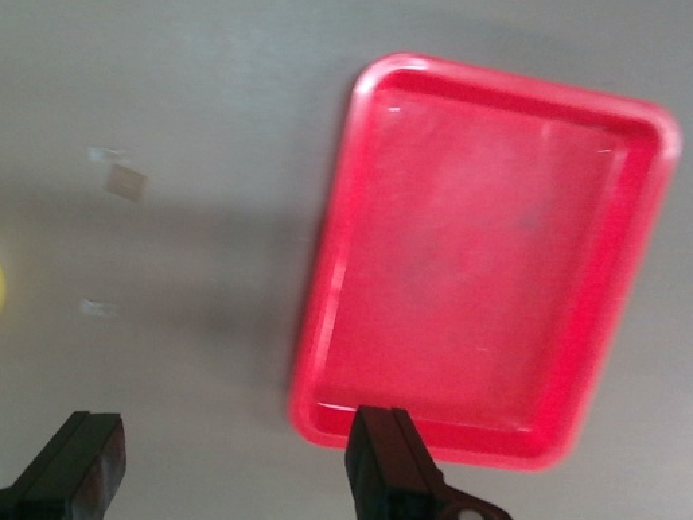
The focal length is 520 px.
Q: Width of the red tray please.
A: 0.266 metres
